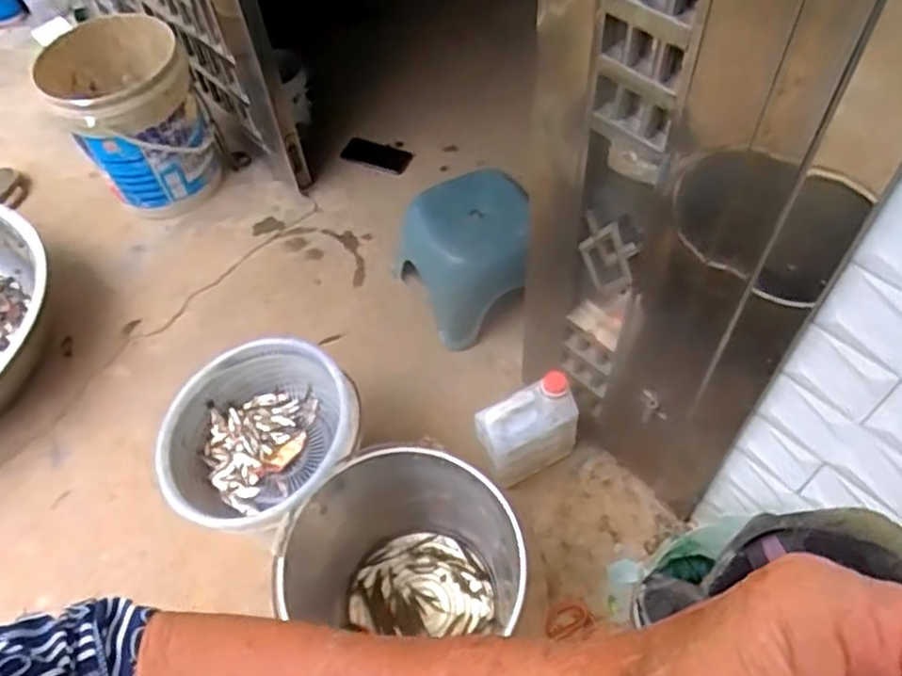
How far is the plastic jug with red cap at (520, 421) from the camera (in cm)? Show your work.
Edge pixels: (486, 453), (576, 404)
Real size ≈ 17.6 cm
Size in the image = √((576 − 486)² + (453 − 404)²) = 102 px
Focal length ≈ 710 px
Distance = focal length × real size / size in the image = 710 × 17.6 / 102 = 122.5 cm
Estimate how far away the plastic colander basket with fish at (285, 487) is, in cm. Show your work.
Edge pixels: (157, 434), (357, 434)
Real size ≈ 31.6 cm
Size in the image = 357 − 157 = 200 px
Distance = focal length × real size / size in the image = 710 × 31.6 / 200 = 112.2 cm
